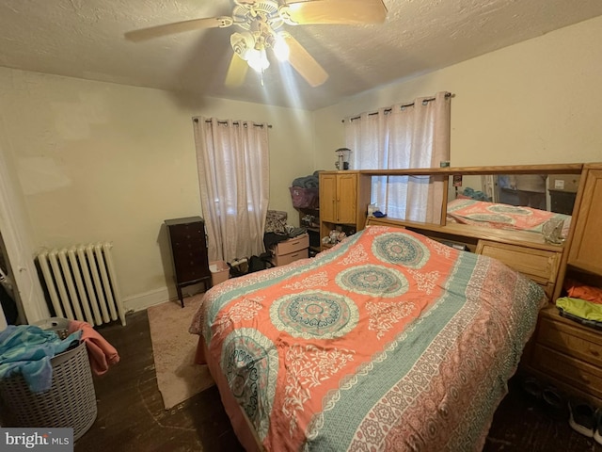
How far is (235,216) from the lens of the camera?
3.20 meters

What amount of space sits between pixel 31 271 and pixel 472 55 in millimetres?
3891

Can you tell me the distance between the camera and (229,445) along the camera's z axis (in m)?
1.35

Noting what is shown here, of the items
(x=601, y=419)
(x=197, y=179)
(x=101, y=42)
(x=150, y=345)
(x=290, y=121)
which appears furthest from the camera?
(x=290, y=121)

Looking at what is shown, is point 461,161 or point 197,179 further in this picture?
point 197,179

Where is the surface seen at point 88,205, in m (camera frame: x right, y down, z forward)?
(-2.11, -0.20, 2.37)

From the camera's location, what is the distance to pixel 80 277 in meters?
2.20

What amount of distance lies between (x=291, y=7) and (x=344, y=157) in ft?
6.88

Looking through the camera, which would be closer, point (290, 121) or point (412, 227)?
point (412, 227)

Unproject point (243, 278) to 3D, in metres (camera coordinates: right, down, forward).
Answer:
(-0.44, 0.39, 1.80)

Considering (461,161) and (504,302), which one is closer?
(504,302)

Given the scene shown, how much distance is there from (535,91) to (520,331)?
1695 mm

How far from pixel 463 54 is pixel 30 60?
3380 mm

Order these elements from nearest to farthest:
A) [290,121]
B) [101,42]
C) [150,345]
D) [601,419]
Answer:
[601,419] → [101,42] → [150,345] → [290,121]

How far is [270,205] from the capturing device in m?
3.55

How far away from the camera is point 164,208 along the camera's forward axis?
9.11ft

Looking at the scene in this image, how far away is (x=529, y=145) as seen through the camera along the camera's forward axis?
1820 millimetres

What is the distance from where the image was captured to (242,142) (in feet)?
10.1

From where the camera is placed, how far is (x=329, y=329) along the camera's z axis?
1.27 metres

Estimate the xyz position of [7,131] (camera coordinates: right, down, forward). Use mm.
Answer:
(-2426, -780, 1969)

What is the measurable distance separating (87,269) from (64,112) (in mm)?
1440

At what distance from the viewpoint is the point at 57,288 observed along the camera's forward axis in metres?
2.11

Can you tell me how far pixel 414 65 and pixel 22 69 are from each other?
3.31 m
